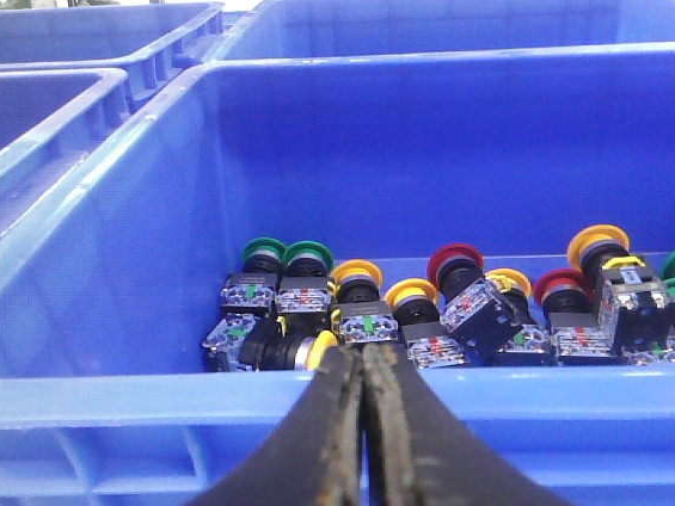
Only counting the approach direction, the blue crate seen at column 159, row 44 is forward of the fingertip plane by 40.4cm.
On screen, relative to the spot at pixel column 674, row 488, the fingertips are higher.
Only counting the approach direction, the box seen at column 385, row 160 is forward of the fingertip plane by 32.4cm.
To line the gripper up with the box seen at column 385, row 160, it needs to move 2.3cm right.
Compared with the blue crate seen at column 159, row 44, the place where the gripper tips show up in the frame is lower.
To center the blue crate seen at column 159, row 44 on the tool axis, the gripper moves 15.4cm left and 6.2cm up.
